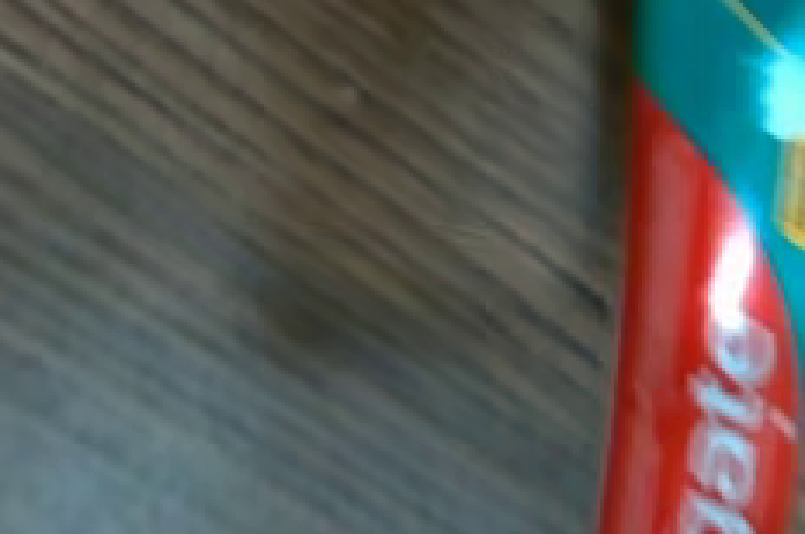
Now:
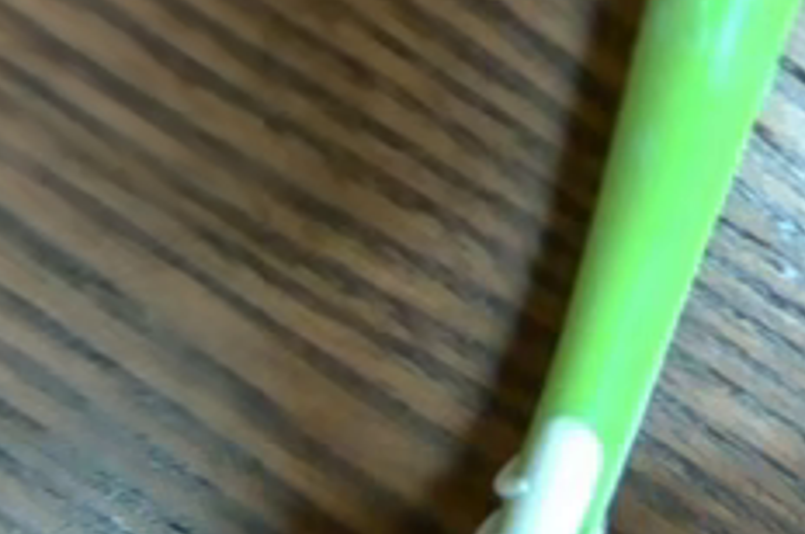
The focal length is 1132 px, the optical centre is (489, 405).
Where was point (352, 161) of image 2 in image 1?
out of view
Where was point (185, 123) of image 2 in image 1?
out of view
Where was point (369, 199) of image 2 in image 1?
out of view
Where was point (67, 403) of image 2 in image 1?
out of view
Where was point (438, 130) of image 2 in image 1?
out of view
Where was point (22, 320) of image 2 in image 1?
out of view
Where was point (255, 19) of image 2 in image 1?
out of view
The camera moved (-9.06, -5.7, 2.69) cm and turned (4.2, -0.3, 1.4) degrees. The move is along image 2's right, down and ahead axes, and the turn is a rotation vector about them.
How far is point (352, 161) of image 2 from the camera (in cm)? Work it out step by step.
Same point in image 1: out of view, so can't triangulate
Estimated depth ≈ 7.9 cm
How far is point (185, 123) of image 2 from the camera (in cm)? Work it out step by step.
Same point in image 1: out of view, so can't triangulate
Estimated depth ≈ 7.8 cm
